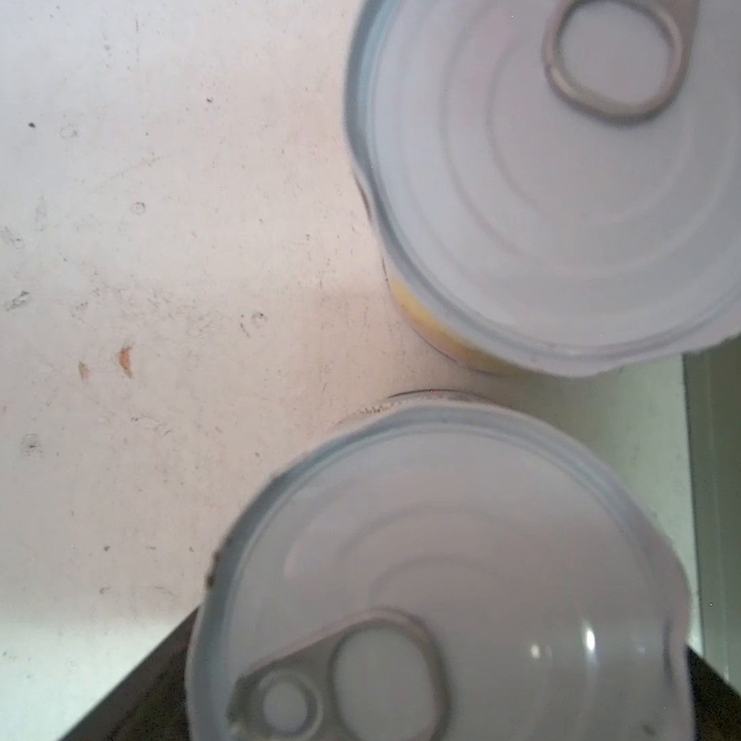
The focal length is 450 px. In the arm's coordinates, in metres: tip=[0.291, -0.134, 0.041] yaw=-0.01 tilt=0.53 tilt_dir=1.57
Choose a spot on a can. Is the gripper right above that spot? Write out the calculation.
Can: pixel (598, 133)
Spot straight below the gripper: (411, 635)
Offset right in the picture ≈ 0.028 m
Offset up in the picture ≈ 0.082 m
Picture right, in the arm's axes = (cos(yaw), sin(yaw)) = (cos(-0.01), sin(-0.01)) = (1.000, -0.010)
Picture up, in the arm's axes = (-sin(yaw), cos(yaw)) = (0.010, 1.000)
Move = offset right * picture right + offset up * picture up = 0.028 * (1.000, -0.010) + 0.082 * (0.010, 1.000) = (0.029, 0.082) m
New position = tip + move = (0.291, -0.134) + (0.029, 0.082) = (0.320, -0.052) m
Length of the move = sqrt(0.029^2 + 0.082^2) = 0.087 m
Lined up (within 0.02 m)? 0.087 >= 0.02, so no
